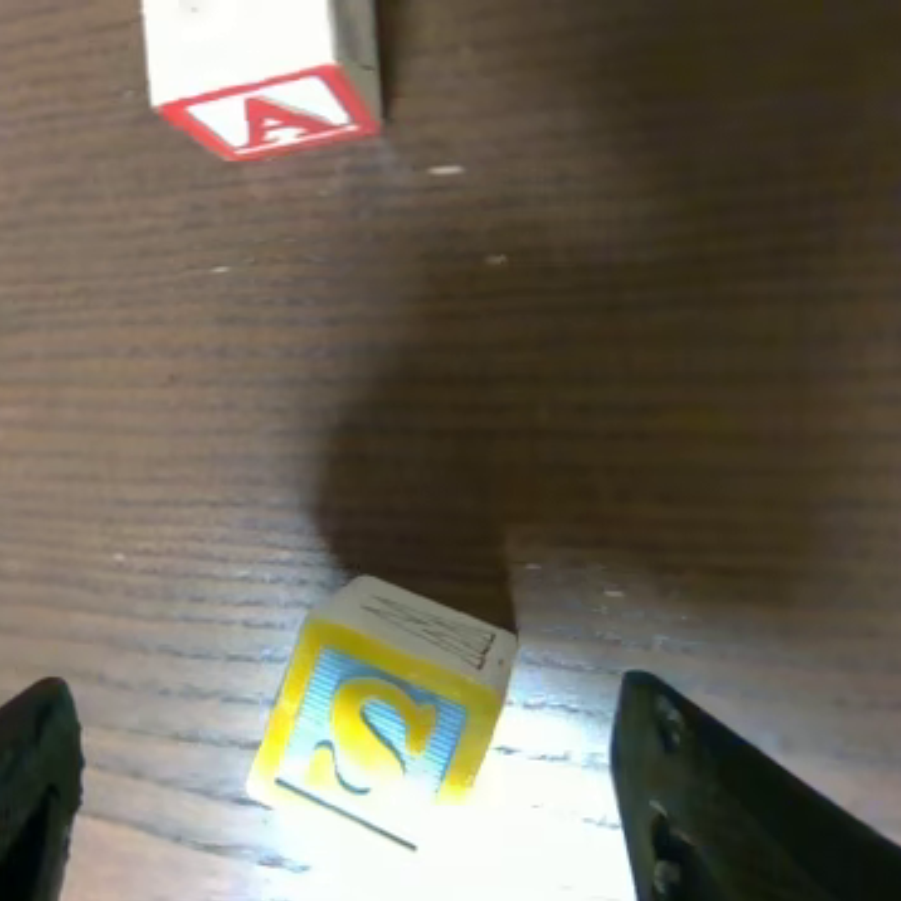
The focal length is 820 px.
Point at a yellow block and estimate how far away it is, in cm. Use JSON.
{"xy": [378, 731], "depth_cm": 11.3}
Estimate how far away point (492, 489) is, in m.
0.138
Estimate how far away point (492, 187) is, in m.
0.137
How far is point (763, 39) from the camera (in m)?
0.125
